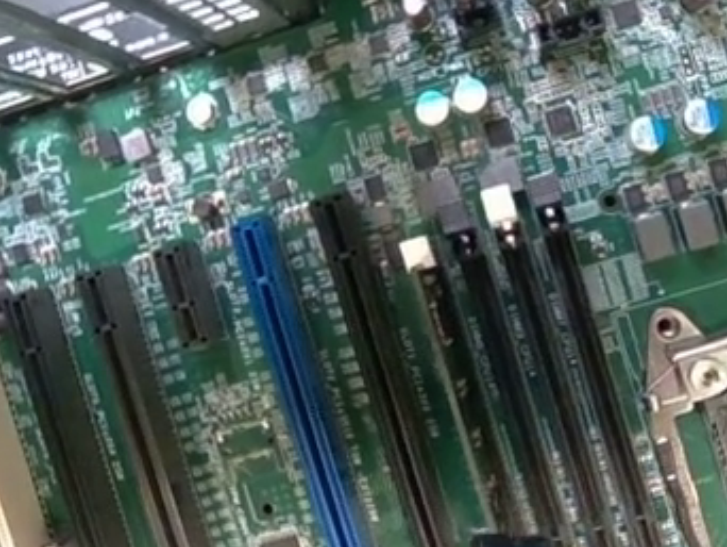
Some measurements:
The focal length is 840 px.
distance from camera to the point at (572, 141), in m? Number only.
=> 0.195
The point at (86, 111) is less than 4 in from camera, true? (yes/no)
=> no
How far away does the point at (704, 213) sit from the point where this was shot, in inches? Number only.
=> 7.2
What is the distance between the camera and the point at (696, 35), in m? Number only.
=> 0.187
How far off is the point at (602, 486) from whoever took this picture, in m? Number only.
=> 0.197
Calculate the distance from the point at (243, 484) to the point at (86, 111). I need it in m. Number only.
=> 0.102
